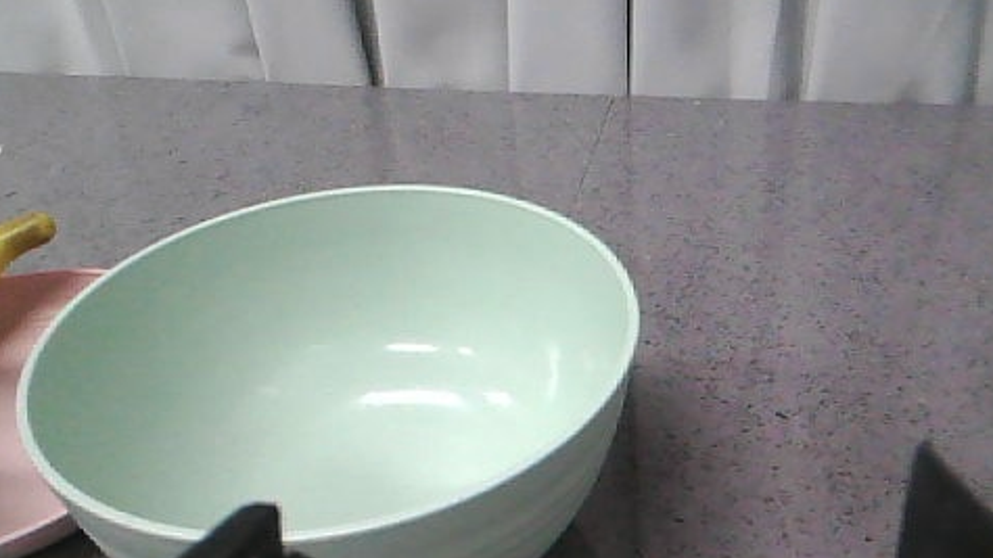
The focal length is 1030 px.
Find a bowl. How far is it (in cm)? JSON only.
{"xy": [385, 362], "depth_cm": 43.6}
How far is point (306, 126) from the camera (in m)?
0.731
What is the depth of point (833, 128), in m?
0.700
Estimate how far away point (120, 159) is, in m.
0.692
